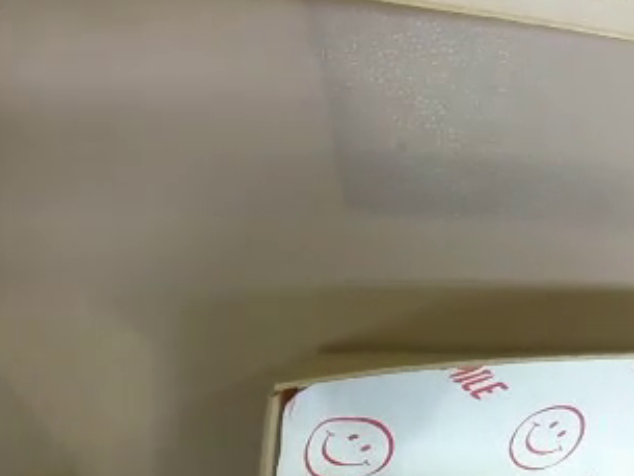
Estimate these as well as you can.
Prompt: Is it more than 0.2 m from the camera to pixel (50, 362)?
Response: no

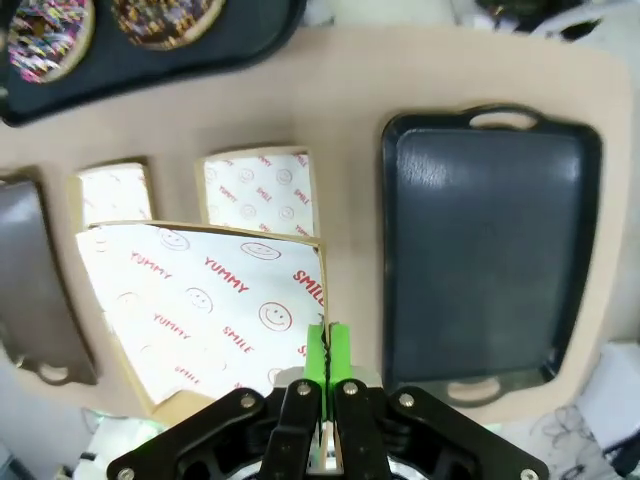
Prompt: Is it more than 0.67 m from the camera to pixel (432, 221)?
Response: no

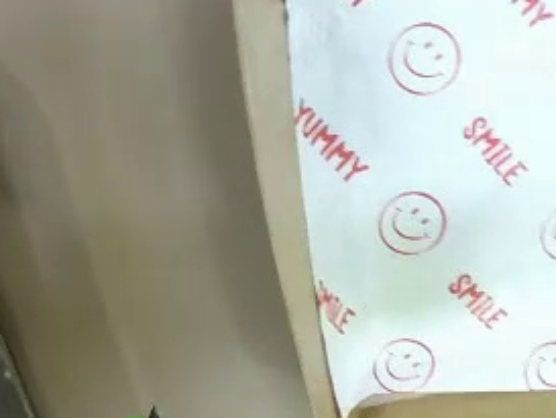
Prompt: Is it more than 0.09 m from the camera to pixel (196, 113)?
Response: yes

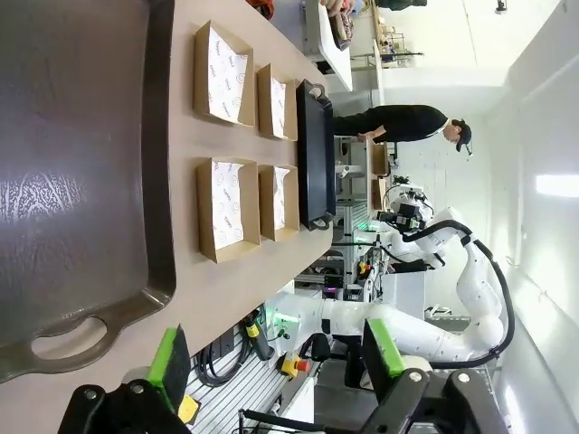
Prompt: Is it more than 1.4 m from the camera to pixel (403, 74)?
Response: yes

